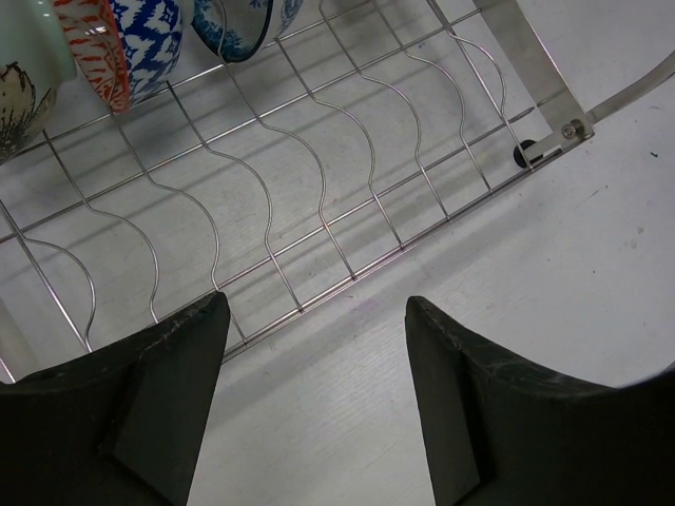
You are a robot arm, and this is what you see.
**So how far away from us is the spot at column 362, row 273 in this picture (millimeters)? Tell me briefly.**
Depth: 307 mm.

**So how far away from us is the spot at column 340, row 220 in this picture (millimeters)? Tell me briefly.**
Depth: 310 mm.

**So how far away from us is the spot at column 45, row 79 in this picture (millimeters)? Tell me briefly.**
Depth: 192 mm.

